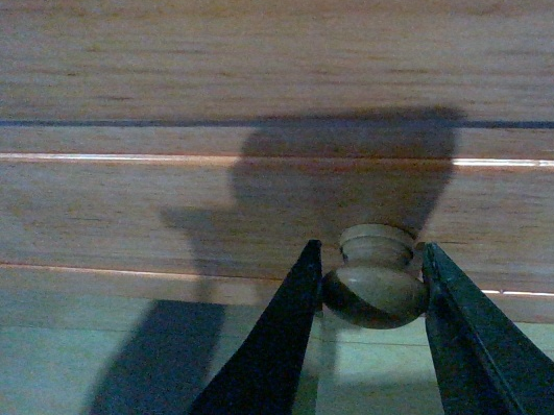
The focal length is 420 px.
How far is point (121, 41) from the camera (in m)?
0.06
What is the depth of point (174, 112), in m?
0.07
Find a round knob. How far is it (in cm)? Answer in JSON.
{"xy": [375, 294], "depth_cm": 8.8}
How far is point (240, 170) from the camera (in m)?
0.09
